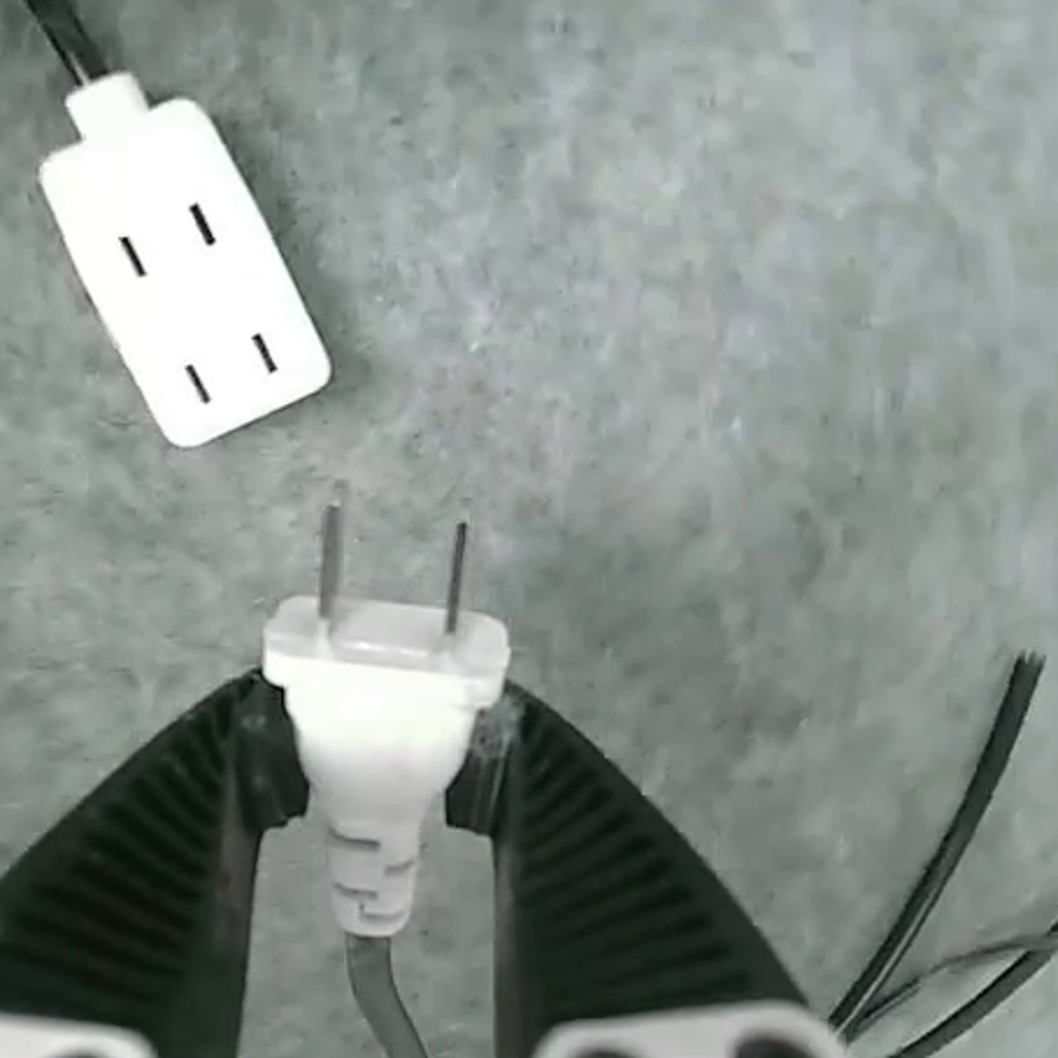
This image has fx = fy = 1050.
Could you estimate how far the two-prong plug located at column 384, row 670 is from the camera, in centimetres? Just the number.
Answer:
10.8
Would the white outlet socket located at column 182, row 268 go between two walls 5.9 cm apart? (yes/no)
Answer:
Yes
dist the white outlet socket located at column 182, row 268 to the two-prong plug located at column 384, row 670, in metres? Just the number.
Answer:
0.088
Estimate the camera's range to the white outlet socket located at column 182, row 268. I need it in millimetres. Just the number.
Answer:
167
